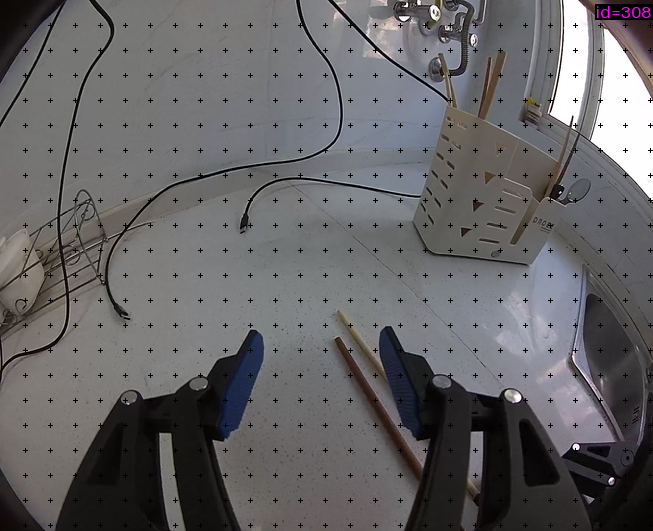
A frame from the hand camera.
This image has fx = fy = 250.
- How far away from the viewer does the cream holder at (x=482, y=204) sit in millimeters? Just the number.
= 226
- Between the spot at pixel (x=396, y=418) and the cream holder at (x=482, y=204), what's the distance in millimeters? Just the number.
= 228
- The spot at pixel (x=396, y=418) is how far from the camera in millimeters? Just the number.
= 152
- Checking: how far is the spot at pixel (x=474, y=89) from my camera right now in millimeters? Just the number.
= 463
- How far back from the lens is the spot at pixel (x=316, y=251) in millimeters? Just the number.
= 267
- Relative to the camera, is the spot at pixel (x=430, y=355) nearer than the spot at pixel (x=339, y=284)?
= yes
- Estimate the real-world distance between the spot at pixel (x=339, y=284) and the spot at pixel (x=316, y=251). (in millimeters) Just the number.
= 50
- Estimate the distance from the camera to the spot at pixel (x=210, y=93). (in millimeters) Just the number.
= 232
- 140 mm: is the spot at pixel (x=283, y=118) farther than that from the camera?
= yes
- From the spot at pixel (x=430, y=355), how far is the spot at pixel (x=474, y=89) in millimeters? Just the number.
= 733
